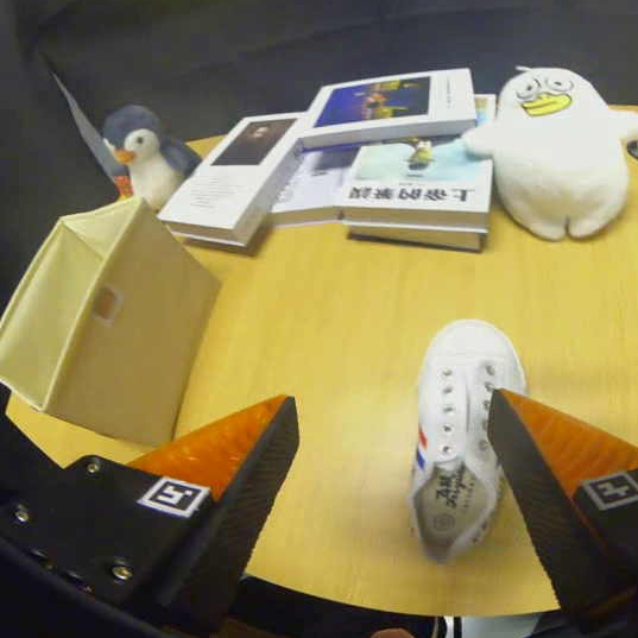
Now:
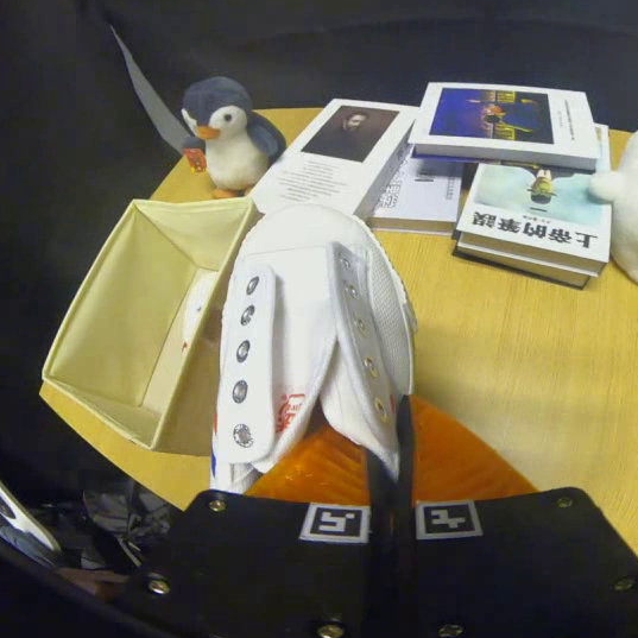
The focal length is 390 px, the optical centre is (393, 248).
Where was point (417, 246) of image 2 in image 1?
[317, 236]
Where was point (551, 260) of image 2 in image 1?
[433, 222]
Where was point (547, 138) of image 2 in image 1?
[422, 111]
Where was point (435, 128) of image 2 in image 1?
[319, 122]
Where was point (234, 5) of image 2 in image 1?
[158, 44]
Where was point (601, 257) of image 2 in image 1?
[481, 208]
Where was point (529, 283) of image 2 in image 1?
[424, 254]
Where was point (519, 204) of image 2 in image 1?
[396, 174]
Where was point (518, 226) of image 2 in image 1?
[393, 193]
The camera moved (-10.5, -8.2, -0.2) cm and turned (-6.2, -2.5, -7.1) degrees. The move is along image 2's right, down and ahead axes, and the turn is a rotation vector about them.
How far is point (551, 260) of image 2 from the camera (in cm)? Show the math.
Same point in image 1: (433, 222)
Lens distortion: too large to triangulate
Depth: about 39.4 cm
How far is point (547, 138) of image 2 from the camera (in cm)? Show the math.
Same point in image 1: (422, 111)
Lens distortion: too large to triangulate
Depth: about 43.8 cm
